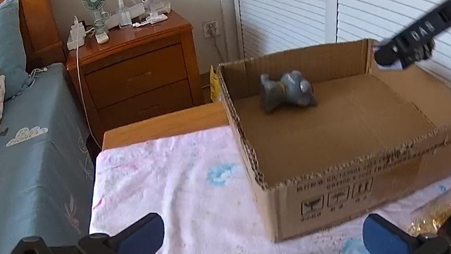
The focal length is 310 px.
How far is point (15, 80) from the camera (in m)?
0.764
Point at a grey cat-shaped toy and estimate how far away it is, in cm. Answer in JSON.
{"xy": [293, 89], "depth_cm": 39.5}
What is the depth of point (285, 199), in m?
0.232
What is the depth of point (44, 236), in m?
0.404
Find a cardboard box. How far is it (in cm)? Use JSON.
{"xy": [381, 135], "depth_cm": 35.0}
